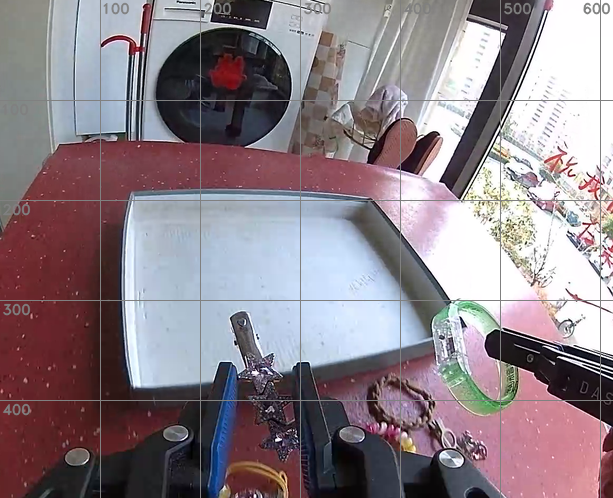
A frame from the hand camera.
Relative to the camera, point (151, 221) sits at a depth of 30.9 cm.
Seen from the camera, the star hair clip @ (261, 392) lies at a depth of 11.3 cm.
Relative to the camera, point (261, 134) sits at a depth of 124.2 cm.
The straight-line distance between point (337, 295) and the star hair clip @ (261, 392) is 20.1 cm.
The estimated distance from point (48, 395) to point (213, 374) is 12.5 cm.
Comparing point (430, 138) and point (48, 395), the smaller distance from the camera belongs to point (48, 395).
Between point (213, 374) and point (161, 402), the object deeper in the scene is point (213, 374).
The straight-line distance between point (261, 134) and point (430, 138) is 64.8 cm.
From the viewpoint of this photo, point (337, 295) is 30.8 cm away.
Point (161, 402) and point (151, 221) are 19.9 cm apart.
